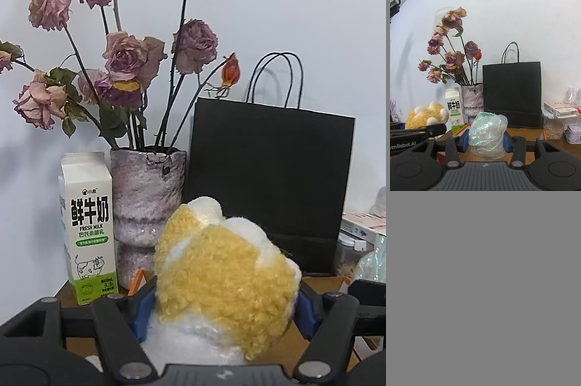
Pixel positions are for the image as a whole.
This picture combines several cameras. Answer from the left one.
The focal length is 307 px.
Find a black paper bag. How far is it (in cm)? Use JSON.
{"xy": [269, 187], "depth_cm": 47.1}
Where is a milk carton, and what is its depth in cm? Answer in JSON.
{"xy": [89, 228], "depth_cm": 41.9}
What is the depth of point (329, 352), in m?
0.066
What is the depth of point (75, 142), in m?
0.543
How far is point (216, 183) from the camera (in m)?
0.469
